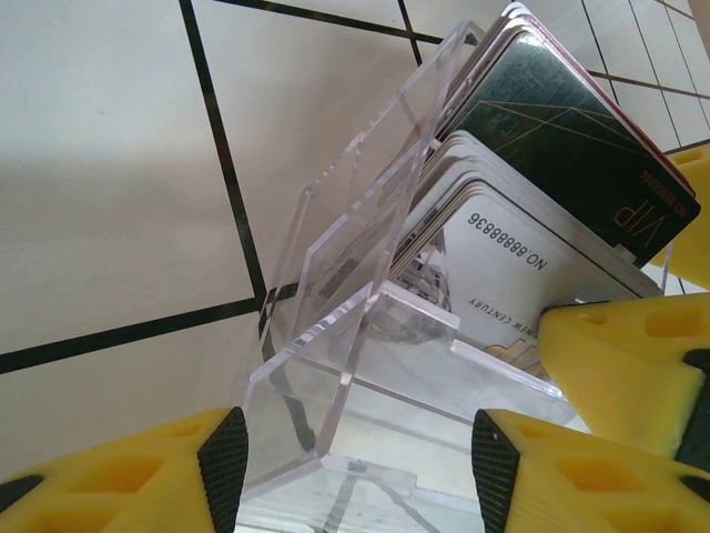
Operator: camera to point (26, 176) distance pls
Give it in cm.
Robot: Approx. 10.1 cm
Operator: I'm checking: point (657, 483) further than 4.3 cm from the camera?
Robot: Yes
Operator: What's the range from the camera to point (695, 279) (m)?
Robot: Approx. 0.164 m
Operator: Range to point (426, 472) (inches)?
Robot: Approx. 5.5 in
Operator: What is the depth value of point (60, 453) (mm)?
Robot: Approx. 93 mm
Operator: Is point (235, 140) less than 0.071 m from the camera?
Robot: No
